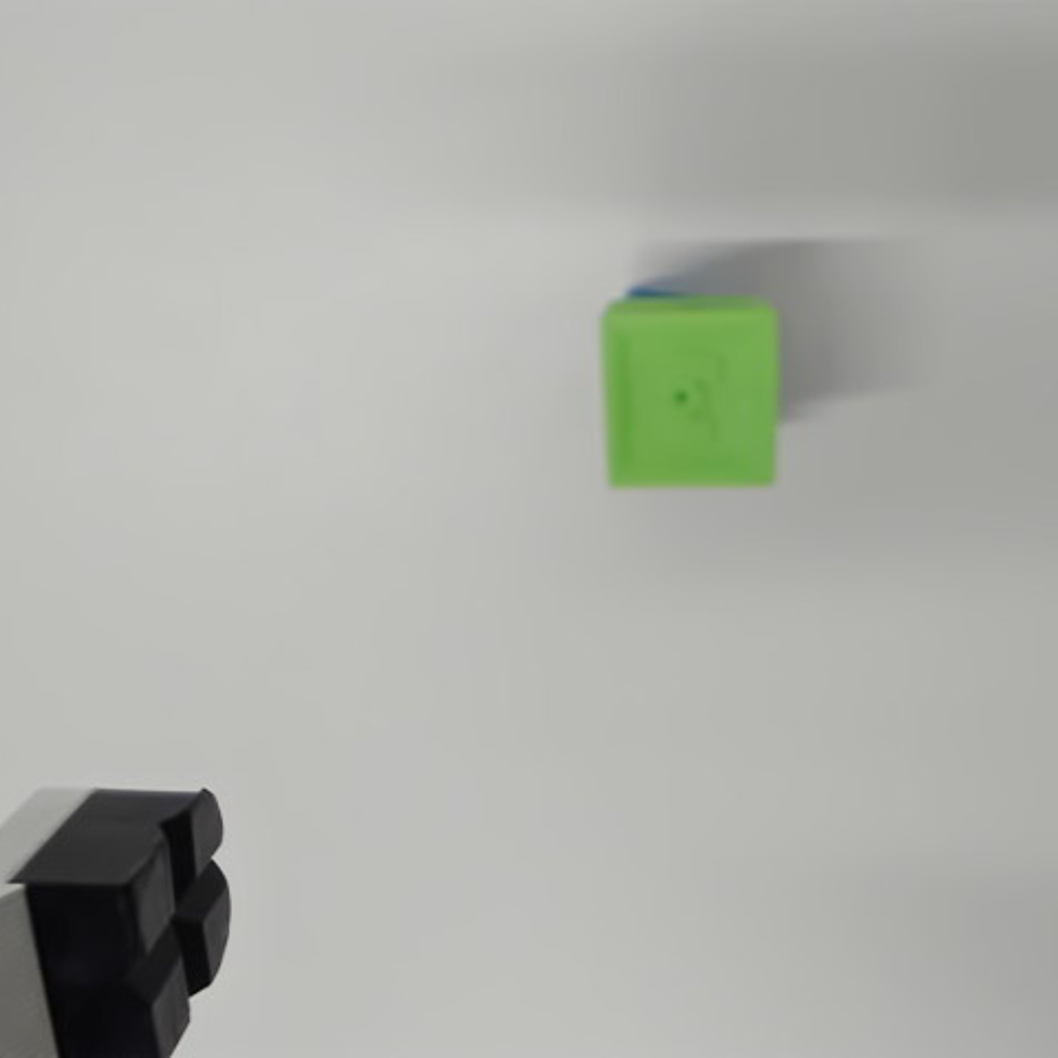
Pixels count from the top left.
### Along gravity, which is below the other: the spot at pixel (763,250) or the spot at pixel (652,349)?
The spot at pixel (763,250).

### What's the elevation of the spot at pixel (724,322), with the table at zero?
About 10.2 cm.

